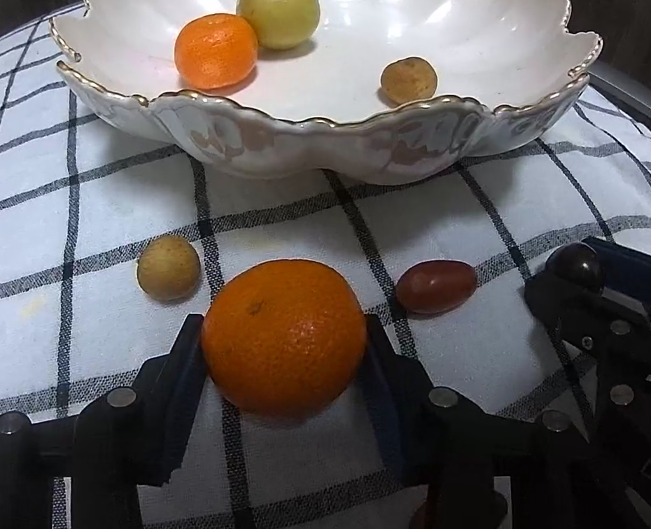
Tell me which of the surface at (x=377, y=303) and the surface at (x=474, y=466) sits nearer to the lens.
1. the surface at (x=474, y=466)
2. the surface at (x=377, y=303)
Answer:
1
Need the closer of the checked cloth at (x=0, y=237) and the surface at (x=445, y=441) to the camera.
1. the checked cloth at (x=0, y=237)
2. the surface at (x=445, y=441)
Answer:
2
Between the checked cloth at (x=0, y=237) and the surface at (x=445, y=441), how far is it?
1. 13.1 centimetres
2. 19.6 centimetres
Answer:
2
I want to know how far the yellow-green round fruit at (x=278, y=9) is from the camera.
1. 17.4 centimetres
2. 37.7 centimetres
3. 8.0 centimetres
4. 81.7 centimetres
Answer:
1
